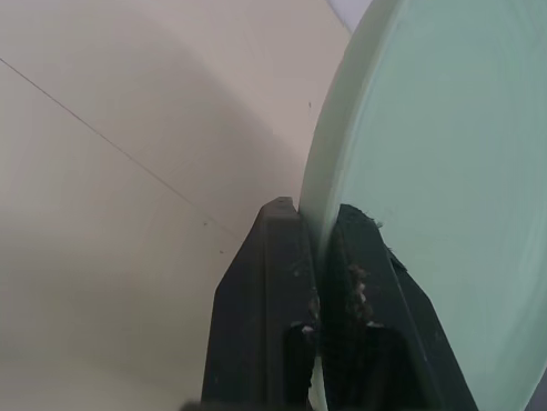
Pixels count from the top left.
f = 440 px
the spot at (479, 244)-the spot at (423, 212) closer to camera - The spot at (423, 212).
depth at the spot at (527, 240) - 200 millimeters.
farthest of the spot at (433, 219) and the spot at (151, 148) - The spot at (151, 148).
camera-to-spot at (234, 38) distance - 326 millimeters.
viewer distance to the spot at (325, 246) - 78 millimeters.
